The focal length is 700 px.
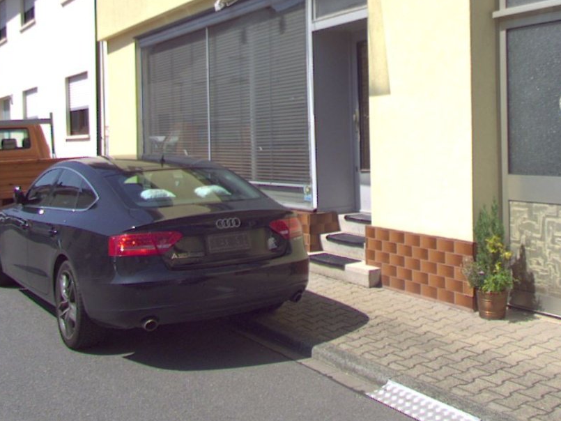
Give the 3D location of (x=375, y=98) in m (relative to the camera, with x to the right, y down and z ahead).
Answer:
(0.90, -1.03, 6.47)

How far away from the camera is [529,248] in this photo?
5.64m

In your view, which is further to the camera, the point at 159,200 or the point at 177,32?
the point at 177,32

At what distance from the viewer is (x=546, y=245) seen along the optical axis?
18.0 feet

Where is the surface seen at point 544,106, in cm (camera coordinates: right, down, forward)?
(213, -82, 555)

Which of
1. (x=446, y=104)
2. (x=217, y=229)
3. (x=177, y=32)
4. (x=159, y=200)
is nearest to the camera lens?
(x=217, y=229)

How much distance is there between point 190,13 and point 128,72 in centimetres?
268

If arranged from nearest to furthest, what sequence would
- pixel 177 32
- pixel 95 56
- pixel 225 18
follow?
1. pixel 225 18
2. pixel 177 32
3. pixel 95 56

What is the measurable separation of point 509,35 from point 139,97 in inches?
300

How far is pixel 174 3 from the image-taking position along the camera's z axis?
988cm

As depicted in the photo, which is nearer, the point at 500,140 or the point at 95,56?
the point at 500,140

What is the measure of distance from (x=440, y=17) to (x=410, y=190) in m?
1.50

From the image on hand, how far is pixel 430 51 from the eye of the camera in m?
5.83

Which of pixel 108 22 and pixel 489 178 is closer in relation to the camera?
pixel 489 178

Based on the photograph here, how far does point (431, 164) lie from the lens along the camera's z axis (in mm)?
5953

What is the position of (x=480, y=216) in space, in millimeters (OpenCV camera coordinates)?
(1622, 42, 5652)

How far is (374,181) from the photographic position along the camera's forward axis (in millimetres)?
7610

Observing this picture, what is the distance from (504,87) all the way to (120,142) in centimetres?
840

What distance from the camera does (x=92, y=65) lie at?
45.4 ft

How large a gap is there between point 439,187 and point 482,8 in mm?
1480

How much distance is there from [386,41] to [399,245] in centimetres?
183

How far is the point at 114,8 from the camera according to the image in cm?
1203

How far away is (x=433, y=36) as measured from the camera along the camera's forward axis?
5789 mm
